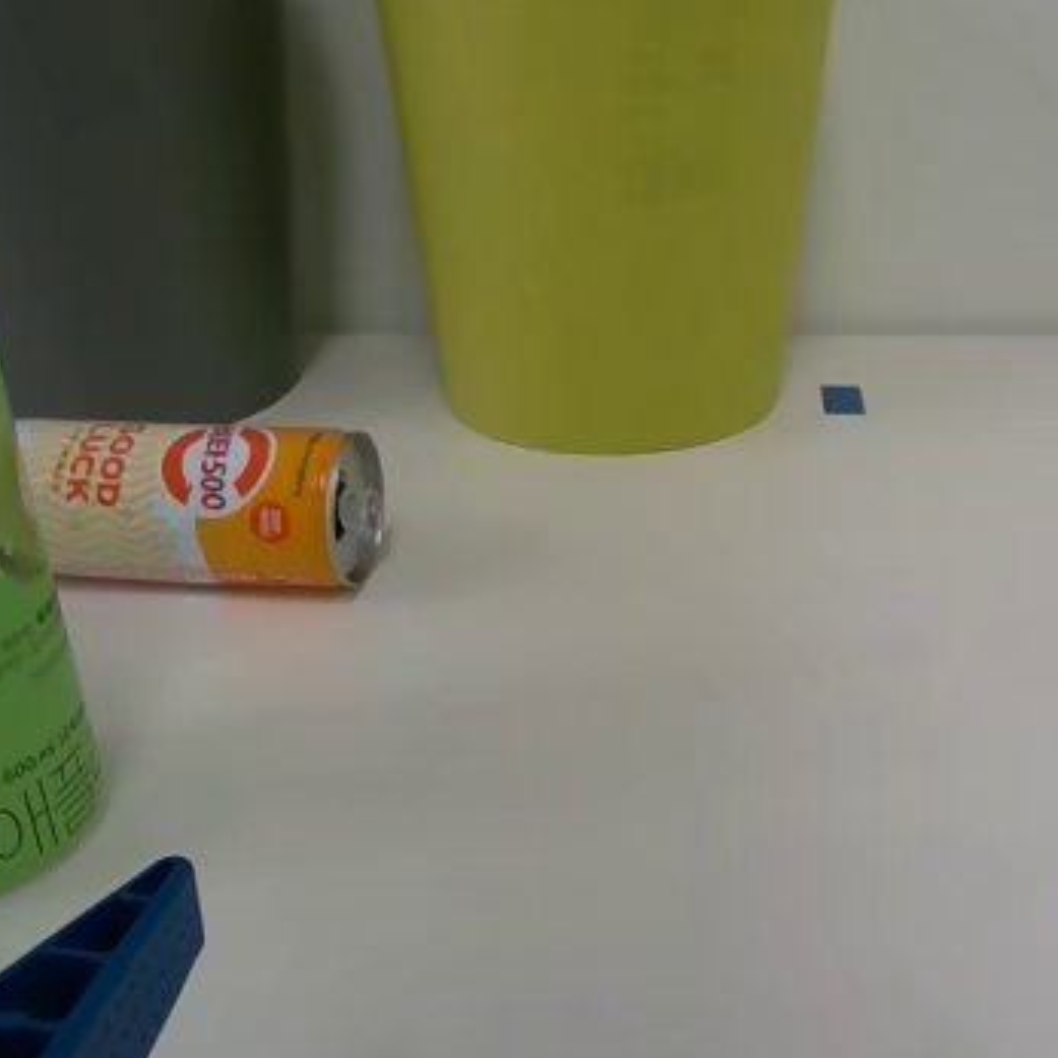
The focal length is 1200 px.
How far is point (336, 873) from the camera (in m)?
0.285
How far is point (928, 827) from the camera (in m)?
0.299
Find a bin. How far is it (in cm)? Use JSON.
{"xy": [611, 138], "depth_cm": 44.3}
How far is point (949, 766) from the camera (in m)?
0.320
